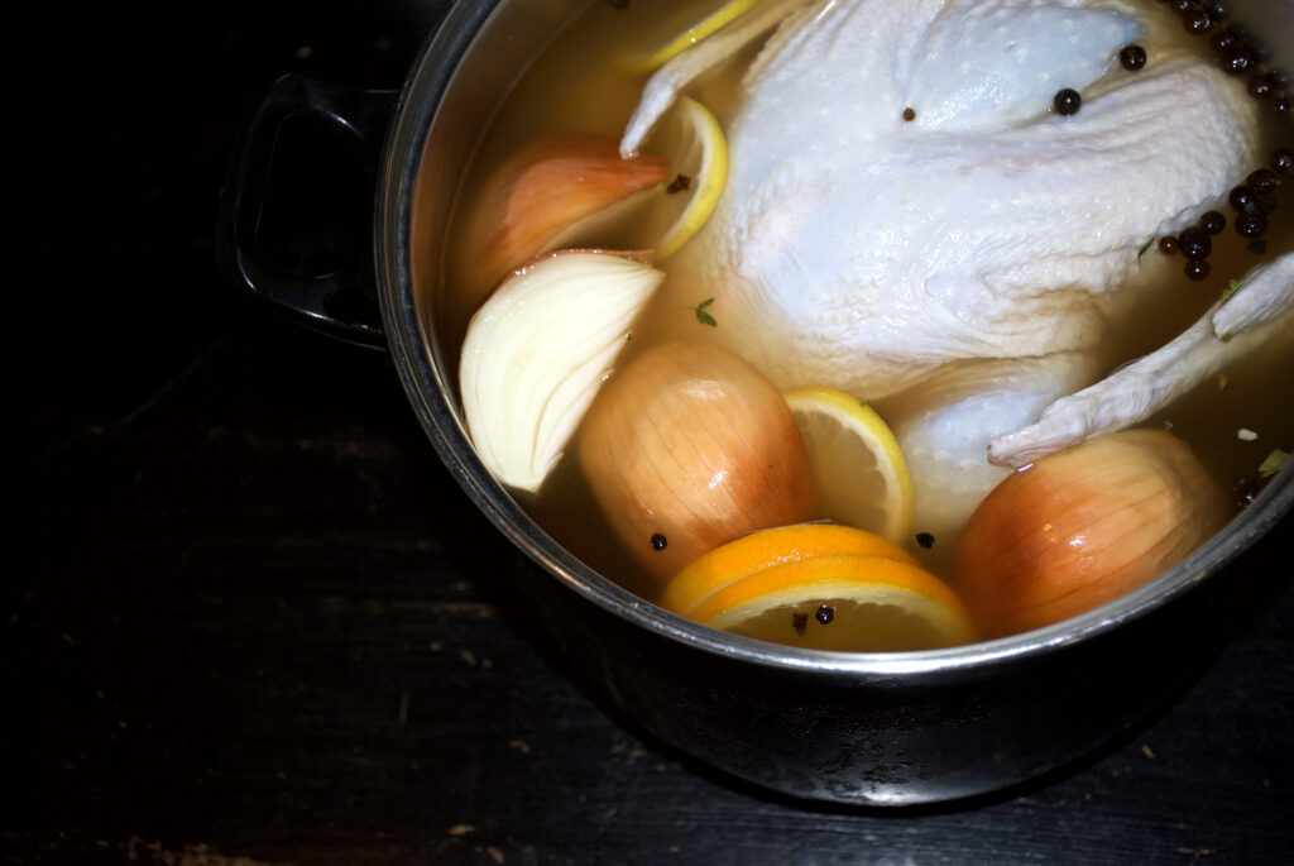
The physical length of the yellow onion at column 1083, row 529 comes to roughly 0.081m.
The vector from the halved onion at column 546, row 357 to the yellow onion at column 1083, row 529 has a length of 0.172m.
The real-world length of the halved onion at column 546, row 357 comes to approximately 0.077m.
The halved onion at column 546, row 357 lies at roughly 0.547m from the camera.
